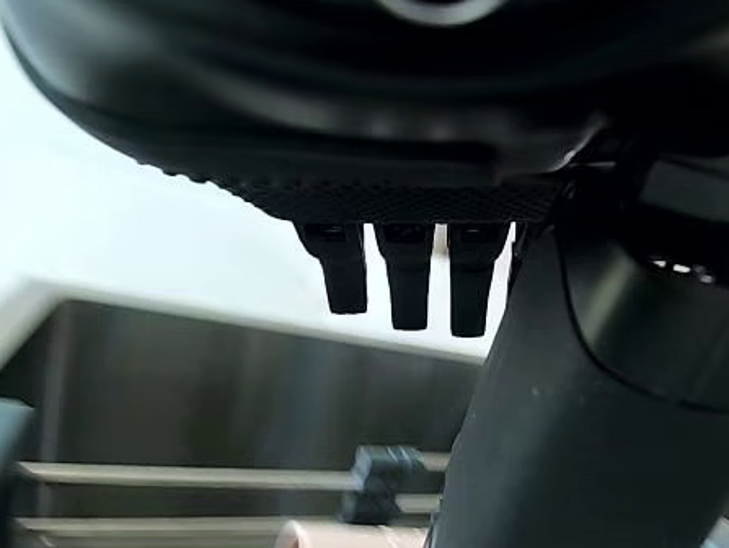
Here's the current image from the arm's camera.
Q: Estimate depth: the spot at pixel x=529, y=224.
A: 3.0 inches.
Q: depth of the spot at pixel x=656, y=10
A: Approximately 1.7 inches.
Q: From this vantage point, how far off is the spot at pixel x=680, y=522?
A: Around 2.3 inches.
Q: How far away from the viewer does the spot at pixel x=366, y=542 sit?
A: The depth is 7.5 inches.
